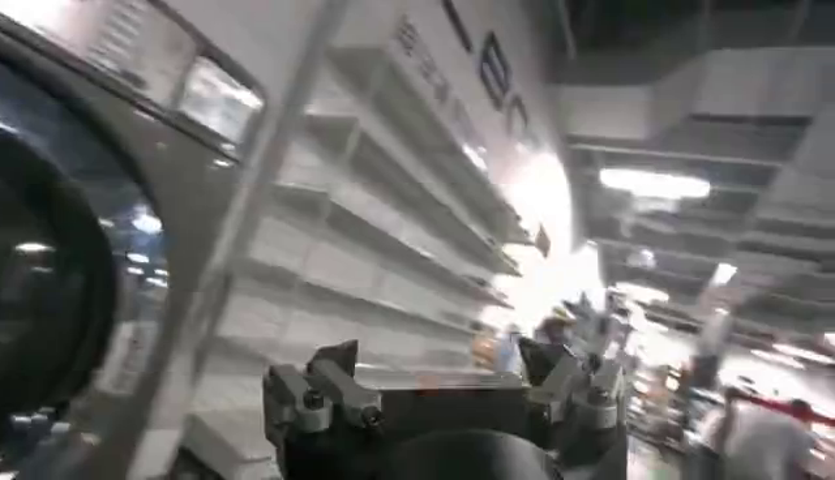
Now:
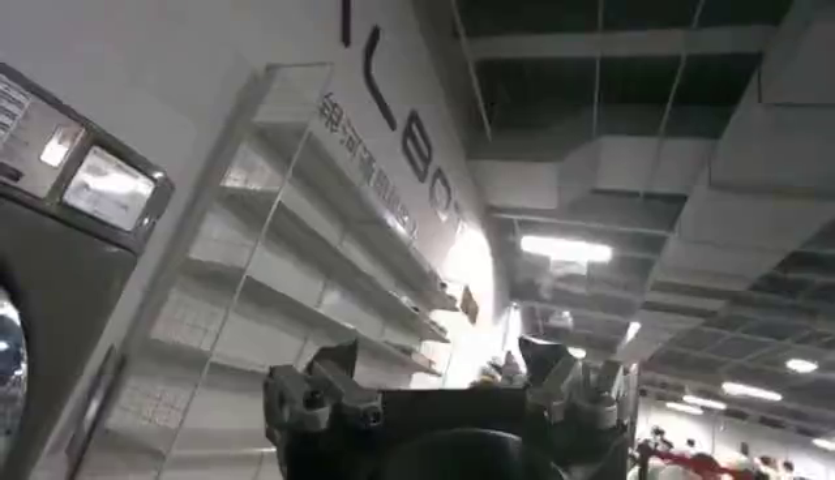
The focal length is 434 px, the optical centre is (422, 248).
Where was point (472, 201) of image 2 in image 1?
[550, 131]
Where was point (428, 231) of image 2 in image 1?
[503, 162]
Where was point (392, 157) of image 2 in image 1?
[467, 83]
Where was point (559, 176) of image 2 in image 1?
[652, 101]
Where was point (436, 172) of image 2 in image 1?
[513, 100]
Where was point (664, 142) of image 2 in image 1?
[789, 54]
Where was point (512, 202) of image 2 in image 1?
[594, 132]
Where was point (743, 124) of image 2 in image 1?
out of view
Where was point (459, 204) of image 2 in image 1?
[536, 133]
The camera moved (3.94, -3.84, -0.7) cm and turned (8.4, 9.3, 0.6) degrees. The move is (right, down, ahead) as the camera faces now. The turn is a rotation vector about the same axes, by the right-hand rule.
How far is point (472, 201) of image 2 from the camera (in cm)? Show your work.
Match in image 1: (550, 131)
Lens distortion: small
Corrected for the turn = (550, 131) rotated by (-8.4, -9.3, -0.6) degrees = (473, 199)
Disparity in y = 199 - 201 = -2 px, too small to triangulate
Estimated depth ~ 570.5 cm
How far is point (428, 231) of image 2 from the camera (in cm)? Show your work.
Match in image 1: (503, 162)
Lens distortion: small
Corrected for the turn = (503, 162) rotated by (-8.4, -9.3, -0.6) degrees = (430, 227)
Disparity in y = 227 - 231 = -4 px, too small to triangulate
Estimated depth ~ 432.3 cm
